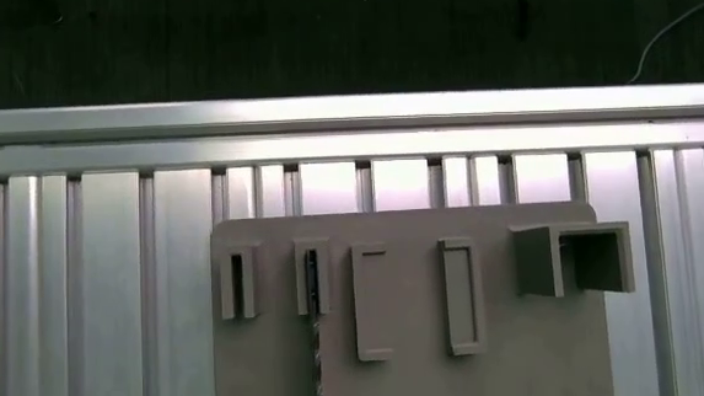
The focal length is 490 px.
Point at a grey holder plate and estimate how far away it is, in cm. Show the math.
Location: (462, 322)
Opposite edges: (216, 375), (607, 355)
Size in pixels = √((607 − 216)² + (375 − 355)²) = 392 px
Physical size ≈ 20.6 cm
Distance = focal length × physical size ÷ size in pixels = 490 × 20.6 ÷ 392 = 25.8 cm
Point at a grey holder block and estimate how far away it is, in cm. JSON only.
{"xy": [587, 255], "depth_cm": 24.6}
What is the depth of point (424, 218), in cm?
25.7
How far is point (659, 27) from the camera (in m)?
1.105
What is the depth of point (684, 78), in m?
1.100
